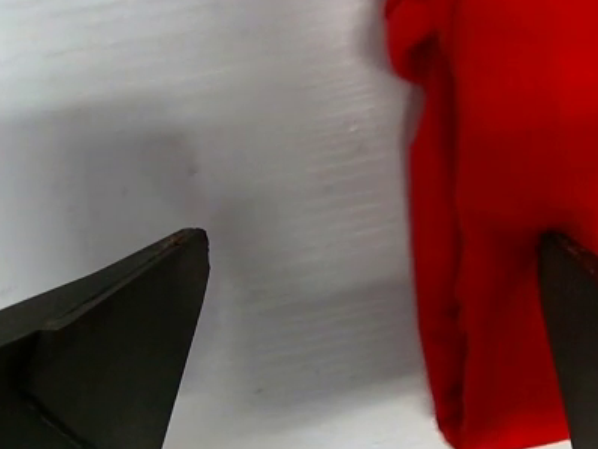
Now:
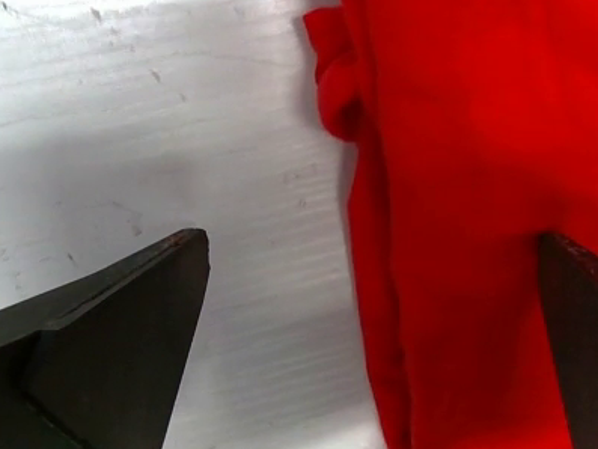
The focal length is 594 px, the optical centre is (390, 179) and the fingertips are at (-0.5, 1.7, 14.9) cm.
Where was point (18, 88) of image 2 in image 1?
[73, 17]
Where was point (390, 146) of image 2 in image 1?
[461, 90]
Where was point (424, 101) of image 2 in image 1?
[501, 42]
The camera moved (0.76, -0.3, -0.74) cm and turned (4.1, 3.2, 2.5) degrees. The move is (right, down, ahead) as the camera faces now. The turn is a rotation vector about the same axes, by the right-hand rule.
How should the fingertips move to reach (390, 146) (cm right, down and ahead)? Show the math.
Same point in image 1: (461, 90)
Lens distortion: small
With the camera's turn undone = (461, 90) rotated by (-4.1, -3.2, -2.5) degrees = (424, 131)
Shift in x = 424 - 390 = 34 px
Pixels from centre = 424 - 390 = 34 px
Depth = (focal length * move right - pixels from centre * move ahead) / shift = (594 * 0.76 - 34 * (-0.74)) / 34 = (451.44 - (-25.16)) / 34 = 476.6 / 34 = 14.0 cm
Right of the camera = (x - centre x) * depth / focal length = (390 - 390) * 14.0 / 594 = 0.0 cm
Down from the camera = (y - centre y) * depth / focal length = (146 - 179) * 14.0 / 594 = -0.8 cm
From the fingertips = (right, down, depth) - fingertips = (0.0, -0.8, 14.0) - (-0.5, 1.7, 14.9) = (0.5, -2.5, -0.9) cm
Between the fingers? no
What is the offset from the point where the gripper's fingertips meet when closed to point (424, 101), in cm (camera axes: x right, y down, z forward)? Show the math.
Same point in image 1: (501, 42)
Lens distortion: small
With the camera's turn undone = (501, 42) rotated by (-4.1, -3.2, -2.5) degrees = (461, 83)
Shift in x = 461 - 424 = 37 px
Pixels from centre = 461 - 390 = 71 px
Depth = (focal length * move right - pixels from centre * move ahead) / shift = (594 * 0.76 - 71 * (-0.74)) / 37 = (451.44 - (-52.54)) / 37 = 503.98 / 37 = 13.6 cm
Right of the camera = (x - centre x) * depth / focal length = (424 - 390) * 13.6 / 594 = 0.8 cm
Down from the camera = (y - centre y) * depth / focal length = (101 - 179) * 13.6 / 594 = -1.8 cm
From the fingertips = (right, down, depth) - fingertips = (0.8, -1.8, 13.6) - (-0.5, 1.7, 14.9) = (1.3, -3.5, -1.3) cm
Between the fingers? no
